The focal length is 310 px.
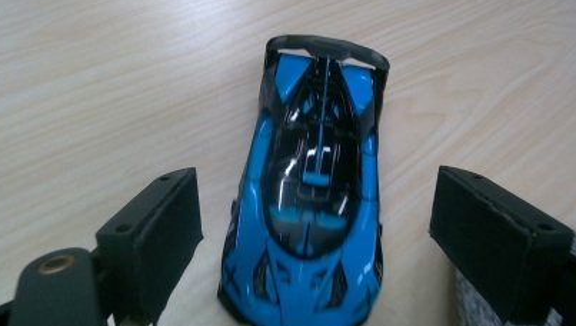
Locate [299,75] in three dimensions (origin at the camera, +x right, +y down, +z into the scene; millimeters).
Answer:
(6, -45, 160)

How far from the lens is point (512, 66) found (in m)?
0.232

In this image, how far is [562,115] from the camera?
21.5 cm

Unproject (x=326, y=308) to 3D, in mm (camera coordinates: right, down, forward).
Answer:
(15, 58, 124)

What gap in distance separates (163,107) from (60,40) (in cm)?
8.6

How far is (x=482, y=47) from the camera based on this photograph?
0.238 m

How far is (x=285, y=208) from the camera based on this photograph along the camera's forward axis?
0.439ft

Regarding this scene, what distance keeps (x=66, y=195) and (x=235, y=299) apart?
0.329ft

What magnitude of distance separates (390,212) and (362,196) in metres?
0.036

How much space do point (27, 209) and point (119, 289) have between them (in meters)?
0.126

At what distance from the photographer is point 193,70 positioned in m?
0.196

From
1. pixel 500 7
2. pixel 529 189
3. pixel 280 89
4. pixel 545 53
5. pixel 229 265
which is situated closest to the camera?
pixel 229 265

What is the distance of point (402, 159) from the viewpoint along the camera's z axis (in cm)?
18.3

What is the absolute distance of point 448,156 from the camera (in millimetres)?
188

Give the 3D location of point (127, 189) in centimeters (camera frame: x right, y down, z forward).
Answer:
(-8.2, 1.3, 15.7)

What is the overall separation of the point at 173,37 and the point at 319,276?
0.177m

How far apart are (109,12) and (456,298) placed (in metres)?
0.273

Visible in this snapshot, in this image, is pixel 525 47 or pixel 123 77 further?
pixel 525 47

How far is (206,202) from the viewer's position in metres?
0.158

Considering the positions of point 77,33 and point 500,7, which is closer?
point 77,33

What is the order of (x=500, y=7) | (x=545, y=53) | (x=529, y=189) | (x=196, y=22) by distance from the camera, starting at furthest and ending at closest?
(x=500, y=7) → (x=545, y=53) → (x=196, y=22) → (x=529, y=189)

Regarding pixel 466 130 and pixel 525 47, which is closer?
pixel 466 130

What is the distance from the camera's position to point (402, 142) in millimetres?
189
